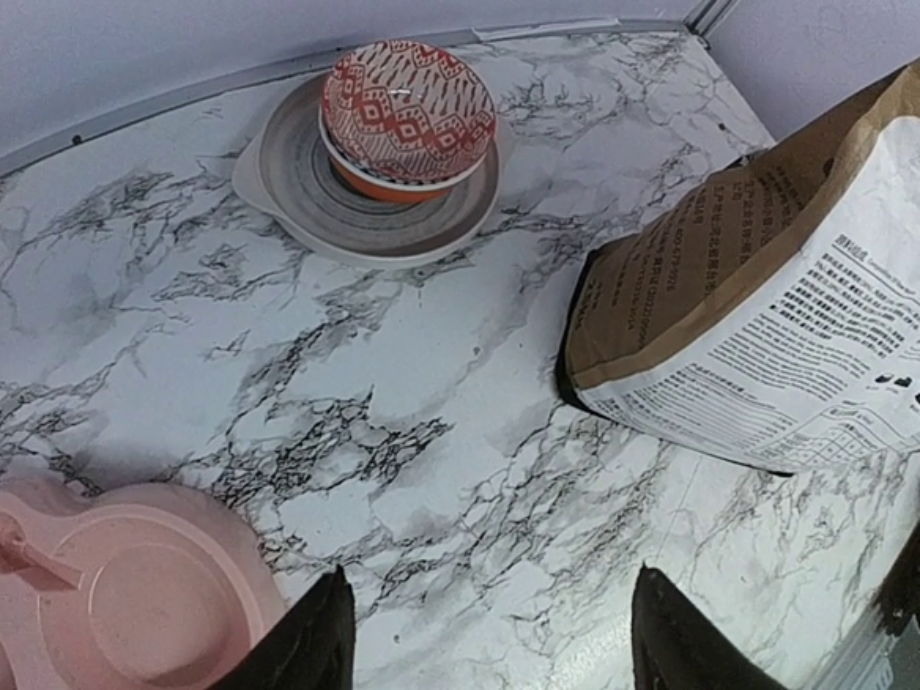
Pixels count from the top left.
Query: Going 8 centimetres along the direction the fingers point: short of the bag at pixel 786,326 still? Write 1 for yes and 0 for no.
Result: 1
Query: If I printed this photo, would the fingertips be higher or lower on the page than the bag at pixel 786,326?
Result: Lower
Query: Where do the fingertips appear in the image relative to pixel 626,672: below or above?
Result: Above
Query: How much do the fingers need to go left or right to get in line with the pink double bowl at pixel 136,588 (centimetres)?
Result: Left 20.7 centimetres
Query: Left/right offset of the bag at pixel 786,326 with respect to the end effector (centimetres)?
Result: Right 13.3 centimetres
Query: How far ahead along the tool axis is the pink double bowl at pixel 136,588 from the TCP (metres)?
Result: Approximately 0.088 metres
